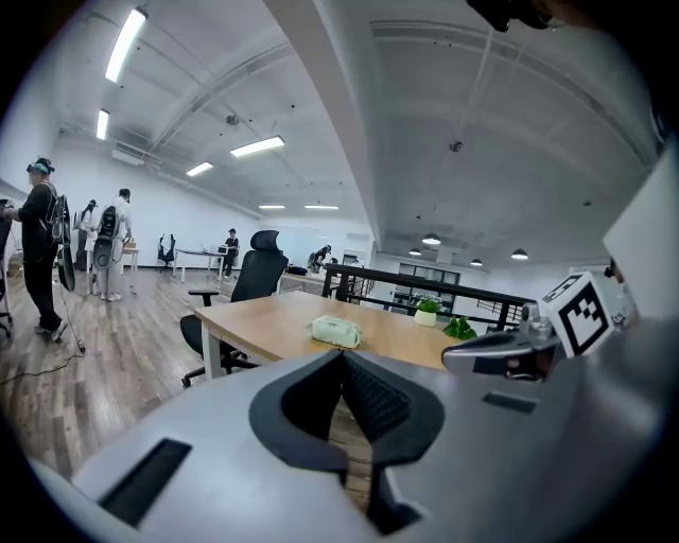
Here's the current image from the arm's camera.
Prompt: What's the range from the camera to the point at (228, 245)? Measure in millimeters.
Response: 4321 millimeters

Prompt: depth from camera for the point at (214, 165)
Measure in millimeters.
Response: 3776 millimeters

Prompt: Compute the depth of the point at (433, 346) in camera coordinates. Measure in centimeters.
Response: 56.4 centimeters

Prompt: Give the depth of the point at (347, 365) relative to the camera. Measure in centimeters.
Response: 9.7 centimeters

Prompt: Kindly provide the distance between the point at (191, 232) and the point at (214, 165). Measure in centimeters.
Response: 224.7 centimeters

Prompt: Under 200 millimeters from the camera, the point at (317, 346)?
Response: nope

